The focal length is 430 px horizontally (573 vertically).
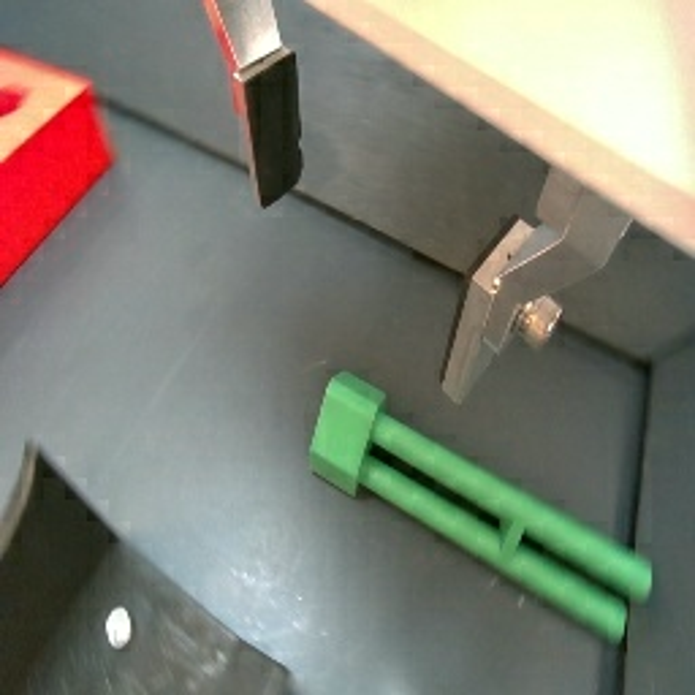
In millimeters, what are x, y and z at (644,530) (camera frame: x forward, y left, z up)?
(198, -144, -65)

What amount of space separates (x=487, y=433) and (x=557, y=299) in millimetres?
82

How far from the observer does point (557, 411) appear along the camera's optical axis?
24.1 cm

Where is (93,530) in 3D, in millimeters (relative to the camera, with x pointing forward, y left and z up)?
(184, 108, -60)

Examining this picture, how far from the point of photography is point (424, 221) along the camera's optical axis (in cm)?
28.5

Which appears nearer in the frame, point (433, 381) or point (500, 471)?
point (500, 471)

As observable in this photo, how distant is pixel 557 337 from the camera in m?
0.265

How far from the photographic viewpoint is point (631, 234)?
0.240 m

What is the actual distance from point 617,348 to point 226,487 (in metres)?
0.234

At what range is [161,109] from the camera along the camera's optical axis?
0.360 metres

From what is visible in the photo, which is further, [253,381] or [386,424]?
[253,381]

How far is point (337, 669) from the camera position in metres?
0.183

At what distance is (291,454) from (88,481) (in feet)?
0.352

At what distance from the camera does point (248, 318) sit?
27.1 centimetres

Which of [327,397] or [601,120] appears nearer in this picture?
[601,120]

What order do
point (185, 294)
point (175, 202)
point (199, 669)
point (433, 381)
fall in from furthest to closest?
point (175, 202) → point (185, 294) → point (433, 381) → point (199, 669)

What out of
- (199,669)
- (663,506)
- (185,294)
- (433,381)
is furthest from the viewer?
(185,294)

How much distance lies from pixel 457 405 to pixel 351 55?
0.631ft

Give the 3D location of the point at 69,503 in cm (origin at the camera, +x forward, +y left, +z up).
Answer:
(16.7, 10.8, -4.7)

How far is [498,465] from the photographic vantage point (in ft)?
0.742

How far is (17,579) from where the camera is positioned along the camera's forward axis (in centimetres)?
15.4

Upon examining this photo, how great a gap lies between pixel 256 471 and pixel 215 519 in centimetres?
2.7

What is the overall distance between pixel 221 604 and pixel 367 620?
6.8 centimetres
